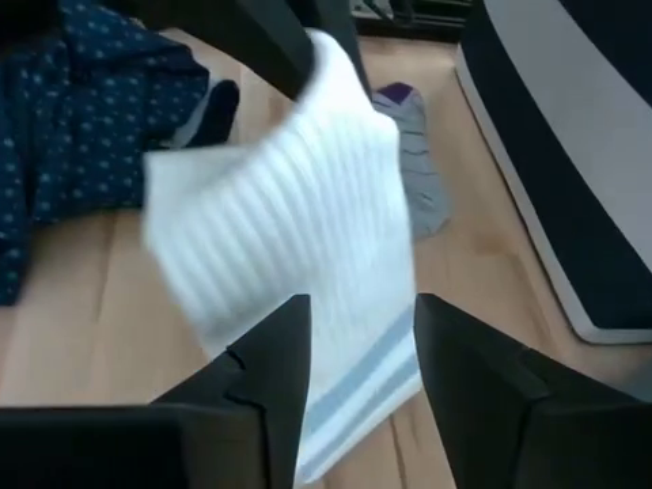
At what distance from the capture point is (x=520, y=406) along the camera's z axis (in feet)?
0.19

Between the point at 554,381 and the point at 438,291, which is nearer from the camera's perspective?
the point at 554,381

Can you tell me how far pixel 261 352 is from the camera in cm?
7.5

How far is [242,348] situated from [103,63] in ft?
1.02

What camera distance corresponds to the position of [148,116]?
310 mm

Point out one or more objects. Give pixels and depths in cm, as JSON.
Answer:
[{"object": "small grey sock", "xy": [421, 171], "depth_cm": 36.8}]

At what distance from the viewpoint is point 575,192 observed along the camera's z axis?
29.4cm

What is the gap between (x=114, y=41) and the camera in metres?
0.31

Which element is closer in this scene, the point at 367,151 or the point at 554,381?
the point at 554,381

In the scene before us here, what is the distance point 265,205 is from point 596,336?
0.29 meters

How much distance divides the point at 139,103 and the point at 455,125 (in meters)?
0.29

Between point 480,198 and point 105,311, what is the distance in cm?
30.4

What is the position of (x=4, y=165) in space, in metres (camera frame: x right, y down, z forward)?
(-0.190, -0.047, 0.261)

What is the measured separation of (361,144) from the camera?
11.8cm

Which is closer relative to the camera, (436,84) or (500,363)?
(500,363)

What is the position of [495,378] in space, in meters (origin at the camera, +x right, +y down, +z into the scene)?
(0.025, 0.020, 0.065)

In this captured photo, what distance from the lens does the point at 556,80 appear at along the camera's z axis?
0.29 m

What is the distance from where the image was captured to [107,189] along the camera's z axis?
290 millimetres
